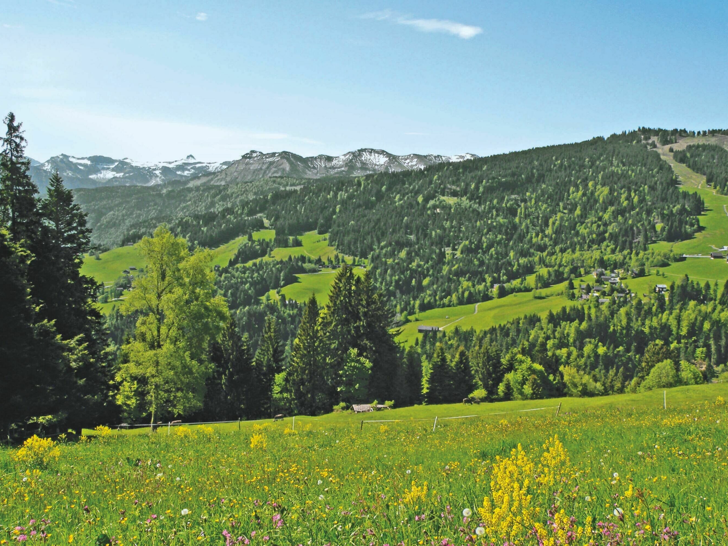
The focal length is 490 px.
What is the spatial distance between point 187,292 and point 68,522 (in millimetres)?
33702

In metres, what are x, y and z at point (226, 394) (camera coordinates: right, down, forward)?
(-20.97, 18.59, 75.22)

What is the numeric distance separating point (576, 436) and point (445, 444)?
3.60 meters

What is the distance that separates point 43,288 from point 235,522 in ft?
108

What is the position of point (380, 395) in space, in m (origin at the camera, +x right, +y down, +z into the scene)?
(2.34, 16.72, 66.96)

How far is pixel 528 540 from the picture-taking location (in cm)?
448

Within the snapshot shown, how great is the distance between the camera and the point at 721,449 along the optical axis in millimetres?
9407

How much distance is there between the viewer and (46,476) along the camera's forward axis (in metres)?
10.4

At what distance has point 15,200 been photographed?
33.6 metres

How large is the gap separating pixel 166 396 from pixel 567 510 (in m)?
38.1

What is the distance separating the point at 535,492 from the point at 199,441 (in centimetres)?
1380

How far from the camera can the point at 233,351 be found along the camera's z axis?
252 feet

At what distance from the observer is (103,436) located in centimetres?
1809

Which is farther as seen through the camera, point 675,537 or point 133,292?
point 133,292

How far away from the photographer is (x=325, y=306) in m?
73.6

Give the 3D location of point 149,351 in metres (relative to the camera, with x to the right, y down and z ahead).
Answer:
(-16.17, 5.97, 37.37)

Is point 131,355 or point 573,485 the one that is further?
point 131,355

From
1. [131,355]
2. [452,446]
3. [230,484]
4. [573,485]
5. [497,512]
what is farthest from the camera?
[131,355]

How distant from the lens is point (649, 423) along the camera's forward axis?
1553cm

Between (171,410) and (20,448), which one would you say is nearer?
(20,448)

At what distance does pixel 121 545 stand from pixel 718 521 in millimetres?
6451

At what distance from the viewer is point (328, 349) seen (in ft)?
233

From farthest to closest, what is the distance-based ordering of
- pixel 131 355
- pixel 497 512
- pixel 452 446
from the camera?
pixel 131 355 → pixel 452 446 → pixel 497 512
